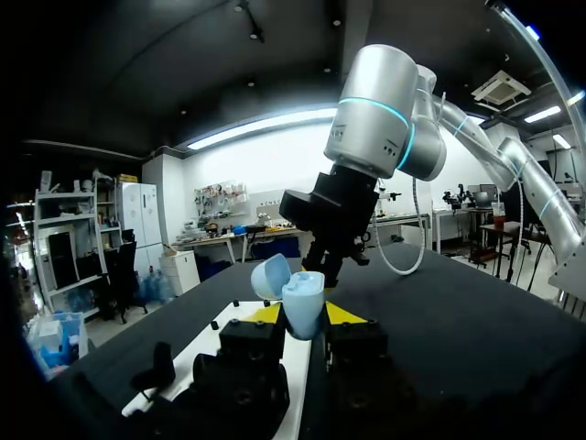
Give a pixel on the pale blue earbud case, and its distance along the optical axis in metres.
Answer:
(302,303), 0.105 metres

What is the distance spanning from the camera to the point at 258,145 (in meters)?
3.143

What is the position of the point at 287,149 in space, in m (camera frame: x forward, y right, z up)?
(3.090, -0.318, 1.380)

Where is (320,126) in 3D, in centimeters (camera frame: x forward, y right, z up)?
(300.7, 23.3, 181.9)

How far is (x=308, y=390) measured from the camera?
0.132 meters

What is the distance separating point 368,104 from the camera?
0.177 m

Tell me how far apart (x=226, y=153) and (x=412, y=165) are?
3.665 metres

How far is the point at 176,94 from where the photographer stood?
2132 millimetres

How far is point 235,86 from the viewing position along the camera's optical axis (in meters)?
2.413

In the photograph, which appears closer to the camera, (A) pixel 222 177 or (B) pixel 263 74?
(B) pixel 263 74

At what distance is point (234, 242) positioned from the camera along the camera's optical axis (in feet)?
10.050

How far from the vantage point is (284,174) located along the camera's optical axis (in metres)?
3.110

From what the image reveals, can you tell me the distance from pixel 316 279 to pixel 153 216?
367.8cm

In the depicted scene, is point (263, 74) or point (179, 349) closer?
point (179, 349)

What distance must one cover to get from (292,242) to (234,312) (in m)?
2.573

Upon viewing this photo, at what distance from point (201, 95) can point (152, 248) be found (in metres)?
2.785

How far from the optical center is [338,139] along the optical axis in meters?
0.204

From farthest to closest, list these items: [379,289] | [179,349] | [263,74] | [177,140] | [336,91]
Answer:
[177,140] → [336,91] → [263,74] → [379,289] → [179,349]
